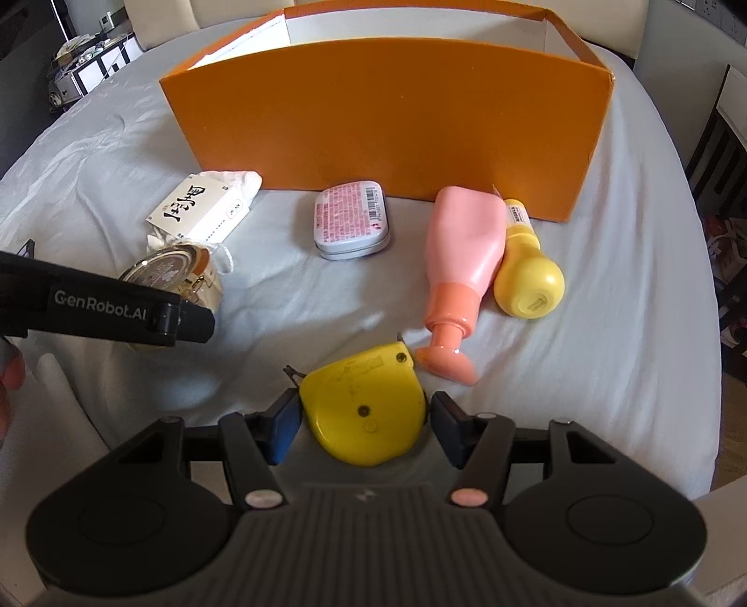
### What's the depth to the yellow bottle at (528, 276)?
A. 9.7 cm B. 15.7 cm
B.

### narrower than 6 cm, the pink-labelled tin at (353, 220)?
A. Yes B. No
A.

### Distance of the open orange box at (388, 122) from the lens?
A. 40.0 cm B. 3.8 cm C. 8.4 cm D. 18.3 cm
D.

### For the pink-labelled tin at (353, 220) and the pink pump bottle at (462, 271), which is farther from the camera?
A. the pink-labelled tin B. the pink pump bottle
A.

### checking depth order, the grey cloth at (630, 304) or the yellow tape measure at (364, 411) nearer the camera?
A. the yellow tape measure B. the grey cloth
A.

